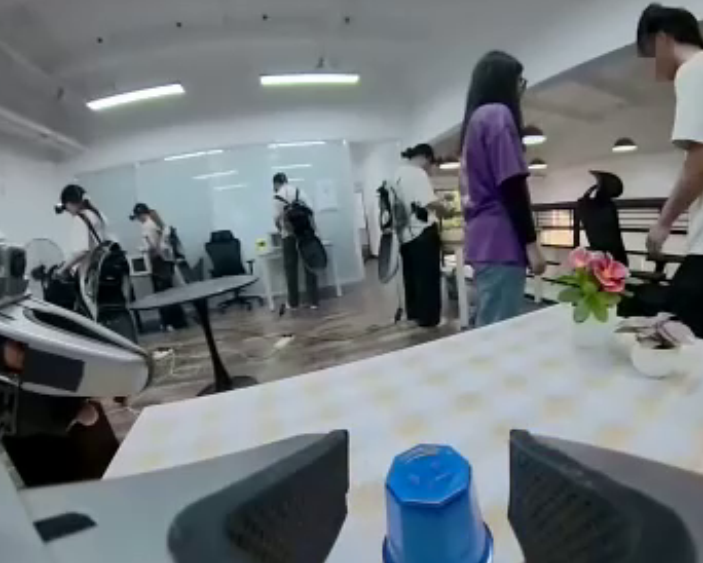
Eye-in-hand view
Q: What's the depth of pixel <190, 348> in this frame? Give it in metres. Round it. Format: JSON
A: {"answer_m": 2.97}
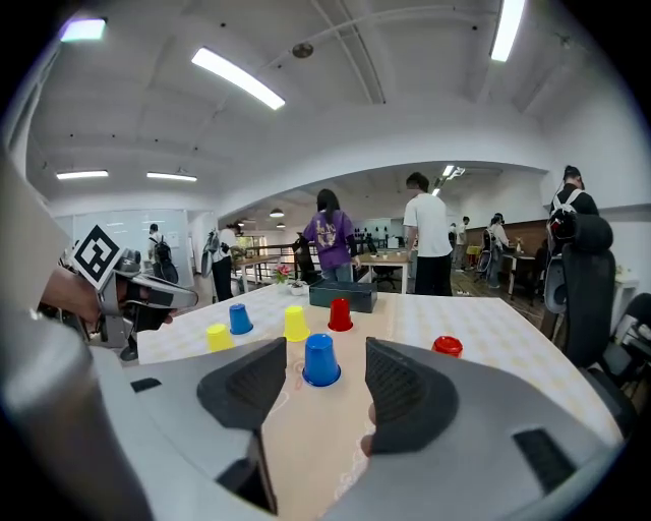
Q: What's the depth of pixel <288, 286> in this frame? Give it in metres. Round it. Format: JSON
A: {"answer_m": 0.72}
